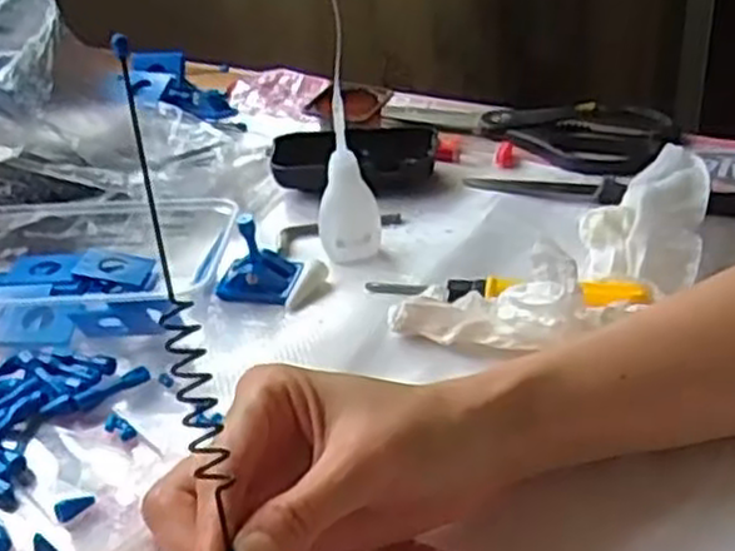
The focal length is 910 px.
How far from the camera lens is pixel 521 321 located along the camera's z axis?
438mm

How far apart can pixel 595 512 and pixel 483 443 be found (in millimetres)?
61

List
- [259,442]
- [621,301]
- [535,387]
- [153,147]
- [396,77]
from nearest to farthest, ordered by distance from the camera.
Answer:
[259,442] → [535,387] → [621,301] → [153,147] → [396,77]

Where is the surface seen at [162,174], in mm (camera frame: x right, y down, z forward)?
(-125, -61, 556)

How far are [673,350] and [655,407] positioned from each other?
0.079ft

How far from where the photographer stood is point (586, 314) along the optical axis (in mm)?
444

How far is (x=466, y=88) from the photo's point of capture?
8.090 feet

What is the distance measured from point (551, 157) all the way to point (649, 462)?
29.1 cm

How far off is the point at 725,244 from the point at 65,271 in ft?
1.247

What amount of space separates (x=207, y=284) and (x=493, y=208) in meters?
0.183

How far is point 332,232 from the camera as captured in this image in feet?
1.736

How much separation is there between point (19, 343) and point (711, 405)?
341 millimetres

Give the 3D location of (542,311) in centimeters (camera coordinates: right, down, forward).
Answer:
(8.3, 1.7, 43.4)

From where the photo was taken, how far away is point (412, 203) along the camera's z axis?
58.4cm

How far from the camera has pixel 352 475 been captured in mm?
295

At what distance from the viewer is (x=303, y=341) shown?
0.473m

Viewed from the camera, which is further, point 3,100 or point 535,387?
point 3,100

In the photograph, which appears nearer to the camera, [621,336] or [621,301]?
[621,336]

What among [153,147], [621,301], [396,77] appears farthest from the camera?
[396,77]

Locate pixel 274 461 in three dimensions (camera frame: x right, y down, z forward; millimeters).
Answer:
(-32, 65, 317)

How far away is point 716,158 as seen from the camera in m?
0.612

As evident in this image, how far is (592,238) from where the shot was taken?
50.6 cm

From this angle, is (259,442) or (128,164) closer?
(259,442)
